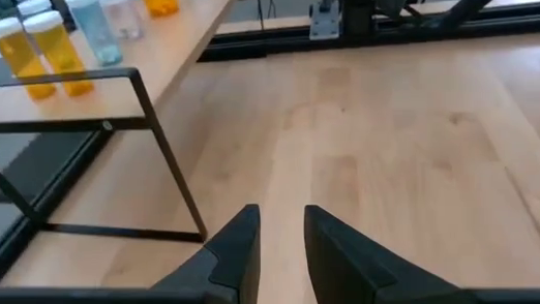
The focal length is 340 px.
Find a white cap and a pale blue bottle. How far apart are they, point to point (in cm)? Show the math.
White cap: at (4, 27), depth: about 24.8 cm
Pale blue bottle: at (83, 2), depth: about 27.7 cm
Offset in the image plane: about 5.5 cm
Depth offset = 27.7 - 24.8 = 2.9 cm
Distance = sqrt(offset in the image plane^2 + depth offset^2) = sqrt(5.5^2 + 2.9^2) = 6.2 cm
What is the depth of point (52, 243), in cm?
35.6
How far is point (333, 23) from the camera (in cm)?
60.8
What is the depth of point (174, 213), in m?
0.36
